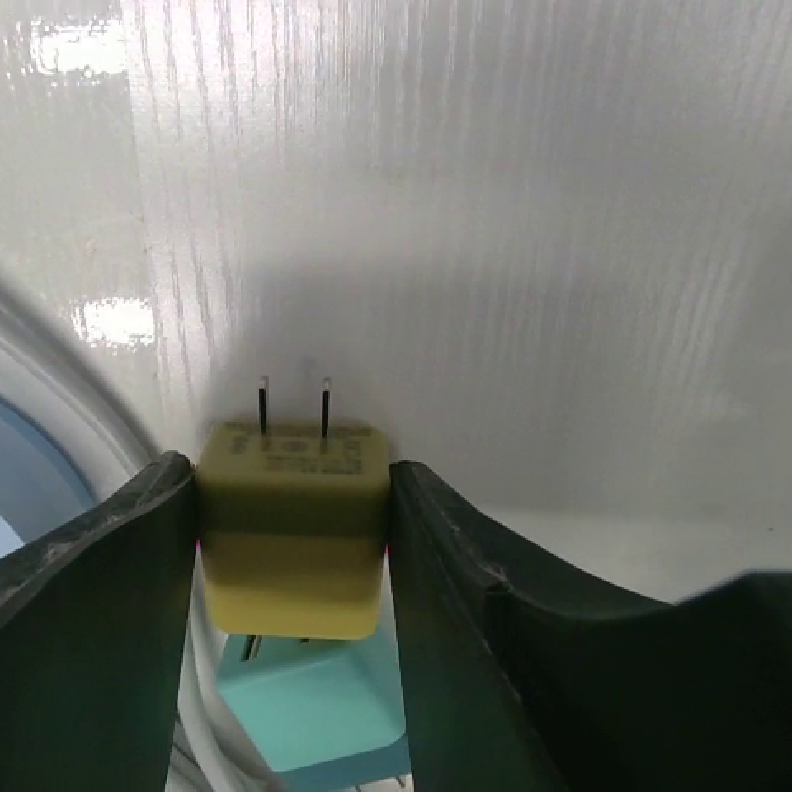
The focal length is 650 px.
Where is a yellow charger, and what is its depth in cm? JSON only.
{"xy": [292, 494], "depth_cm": 12.8}
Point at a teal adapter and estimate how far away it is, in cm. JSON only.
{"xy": [317, 705], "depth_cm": 16.0}
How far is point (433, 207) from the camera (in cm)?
13.3
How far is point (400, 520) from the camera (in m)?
0.126
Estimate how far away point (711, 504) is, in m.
0.153
